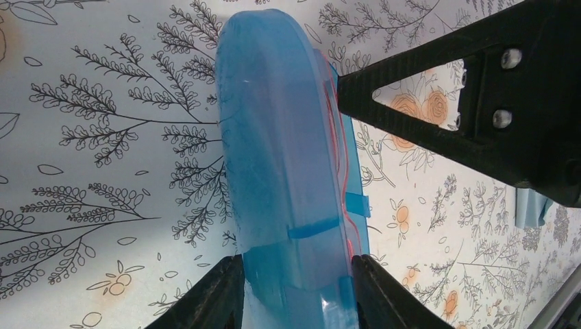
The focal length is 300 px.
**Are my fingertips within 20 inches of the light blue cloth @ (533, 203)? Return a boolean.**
True

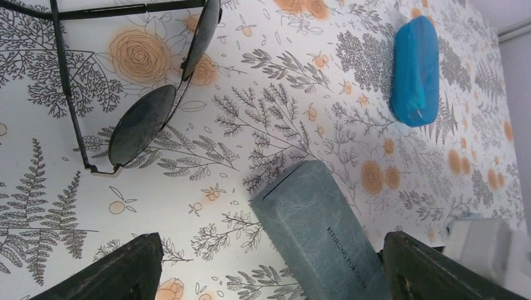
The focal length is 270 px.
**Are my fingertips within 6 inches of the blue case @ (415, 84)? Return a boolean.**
False

